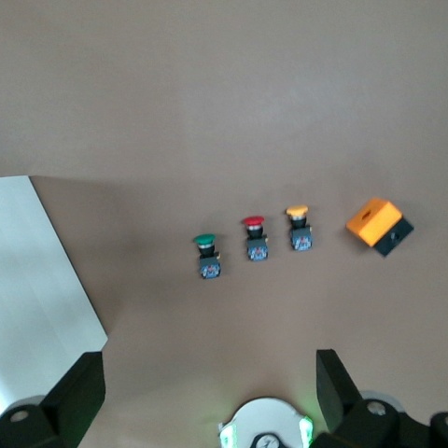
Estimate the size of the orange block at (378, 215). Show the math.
Actual span ≈ 7.4 cm
Edge pixels: (358, 236), (390, 204)
Span in pixels = √((390 - 358)² + (236 - 204)²) = 45 px
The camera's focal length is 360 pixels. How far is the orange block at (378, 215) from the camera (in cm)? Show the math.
Distance from the camera = focal length · actual span / span in pixels = 360 · 7.4 / 45 = 59.2 cm
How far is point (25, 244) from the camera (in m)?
0.576
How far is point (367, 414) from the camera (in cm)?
10.1
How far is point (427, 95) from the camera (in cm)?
62.6
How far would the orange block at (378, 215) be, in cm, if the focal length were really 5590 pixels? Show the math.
Distance from the camera = focal length · actual span / span in pixels = 5590 · 7.4 / 45 = 919.2 cm
